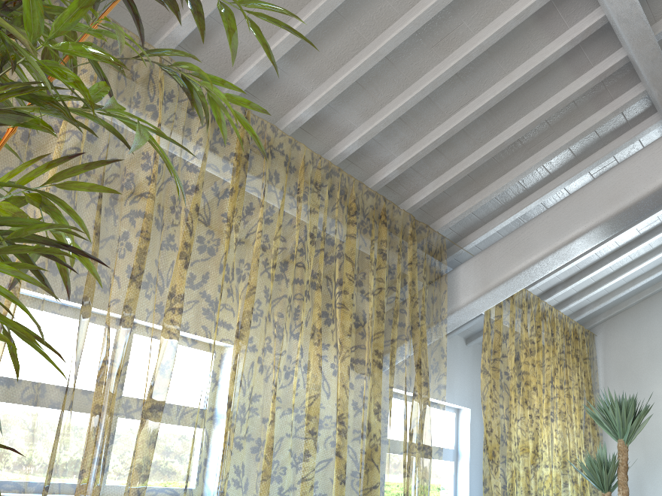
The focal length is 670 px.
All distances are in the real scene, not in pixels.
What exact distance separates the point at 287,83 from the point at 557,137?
2034 mm

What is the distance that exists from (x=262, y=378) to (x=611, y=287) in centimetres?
395

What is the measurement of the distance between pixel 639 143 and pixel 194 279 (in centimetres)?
536

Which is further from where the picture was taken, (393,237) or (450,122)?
(393,237)

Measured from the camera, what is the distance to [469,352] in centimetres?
685

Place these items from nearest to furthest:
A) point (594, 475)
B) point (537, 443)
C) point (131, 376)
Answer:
1. point (594, 475)
2. point (131, 376)
3. point (537, 443)

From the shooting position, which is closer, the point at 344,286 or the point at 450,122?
the point at 450,122

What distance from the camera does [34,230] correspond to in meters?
0.83

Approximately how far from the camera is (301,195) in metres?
13.1

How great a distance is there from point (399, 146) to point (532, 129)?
3.09 feet

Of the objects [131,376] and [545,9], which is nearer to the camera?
[545,9]

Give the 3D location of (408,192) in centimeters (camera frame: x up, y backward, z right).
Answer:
(38, -451, 52)

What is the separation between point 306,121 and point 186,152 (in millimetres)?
4890

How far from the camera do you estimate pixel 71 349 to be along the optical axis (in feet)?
22.9

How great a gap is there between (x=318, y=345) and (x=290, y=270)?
443cm

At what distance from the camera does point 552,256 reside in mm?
4594

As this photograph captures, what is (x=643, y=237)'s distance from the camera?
6.05 meters

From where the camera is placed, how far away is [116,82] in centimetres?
711

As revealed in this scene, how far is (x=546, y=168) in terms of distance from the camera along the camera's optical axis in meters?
4.74

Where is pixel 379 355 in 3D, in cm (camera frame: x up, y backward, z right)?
(-203, -1255, 91)

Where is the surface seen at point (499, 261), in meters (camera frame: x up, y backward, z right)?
(-0.09, -4.75, 1.21)

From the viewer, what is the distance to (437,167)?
438 cm

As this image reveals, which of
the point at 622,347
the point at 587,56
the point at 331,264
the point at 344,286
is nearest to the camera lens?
the point at 587,56
